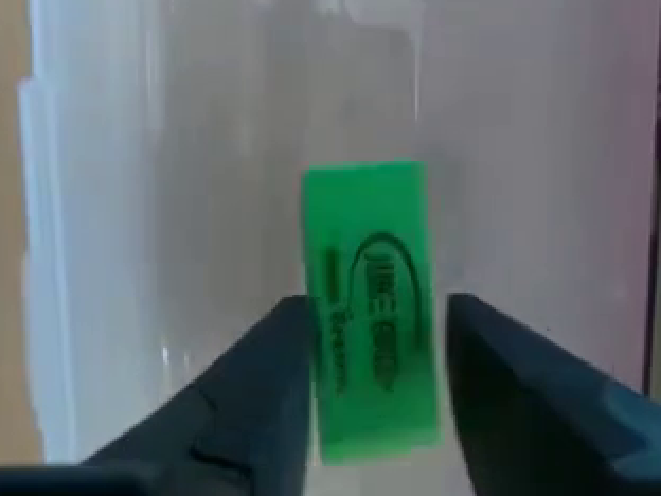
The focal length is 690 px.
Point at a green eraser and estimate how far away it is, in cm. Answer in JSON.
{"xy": [367, 263], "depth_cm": 10.5}
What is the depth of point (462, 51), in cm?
12.2
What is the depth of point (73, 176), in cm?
12.4
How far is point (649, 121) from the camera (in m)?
0.126
